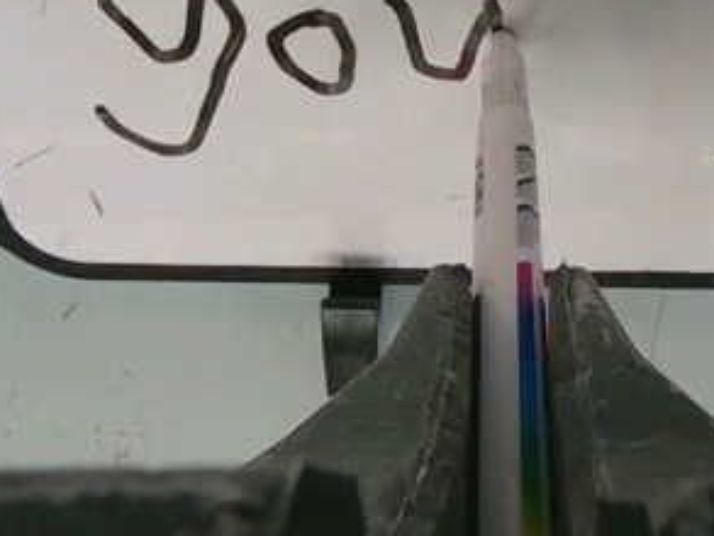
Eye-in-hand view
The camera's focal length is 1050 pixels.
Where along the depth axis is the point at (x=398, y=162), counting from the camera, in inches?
8.9 inches.
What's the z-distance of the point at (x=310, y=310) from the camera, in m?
0.277 meters.
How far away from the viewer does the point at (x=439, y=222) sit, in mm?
239 millimeters.
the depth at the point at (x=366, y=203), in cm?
23.6 centimeters.
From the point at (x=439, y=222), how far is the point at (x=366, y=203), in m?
0.017 meters.
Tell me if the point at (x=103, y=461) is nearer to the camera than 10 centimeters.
No.
